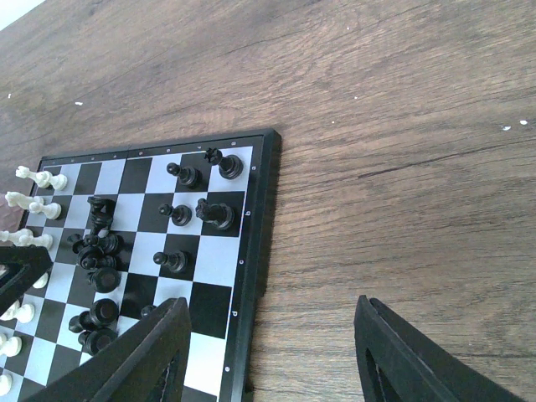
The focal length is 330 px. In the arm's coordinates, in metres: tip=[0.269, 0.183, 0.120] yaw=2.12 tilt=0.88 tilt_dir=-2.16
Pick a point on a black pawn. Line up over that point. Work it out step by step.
Black pawn: pixel (231, 167)
Going straight down, the gripper lands at: (357, 316)
Offset right in the picture ≈ -0.070 m
Offset up in the picture ≈ 0.097 m
Picture right, in the arm's axes = (cos(yaw), sin(yaw)) = (cos(2.12), sin(2.12)) = (-0.522, 0.853)
Picture up, in the arm's axes = (-sin(yaw), cos(yaw)) = (-0.853, -0.522)
Move = offset right × picture right + offset up × picture up = -0.070 × (-0.522, 0.853) + 0.097 × (-0.853, -0.522) = (-0.046, -0.110) m
Target = tip + move = (0.269, 0.183) + (-0.046, -0.110) = (0.223, 0.073) m
Distance to move = √((-0.046)² + (-0.110)²) = 0.119 m
Lined up before the move (within 0.02 m)? 0.119 ≥ 0.02, so no
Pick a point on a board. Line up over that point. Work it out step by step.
Board: pixel (222, 282)
Going straight down, the gripper lands at: (357, 316)
Offset right in the picture ≈ -0.080 m
Offset up in the picture ≈ 0.021 m
Picture right, in the arm's axes = (cos(yaw), sin(yaw)) = (cos(2.12), sin(2.12)) = (-0.522, 0.853)
Picture up, in the arm's axes = (-sin(yaw), cos(yaw)) = (-0.853, -0.522)
Move = offset right × picture right + offset up × picture up = -0.080 × (-0.522, 0.853) + 0.021 × (-0.853, -0.522) = (0.024, -0.079) m
Target = tip + move = (0.269, 0.183) + (0.024, -0.079) = (0.293, 0.104) m
Distance to move = √(0.024² + (-0.079)²) = 0.083 m
Lined up before the move (within 0.02 m)? 0.083 ≥ 0.02, so no
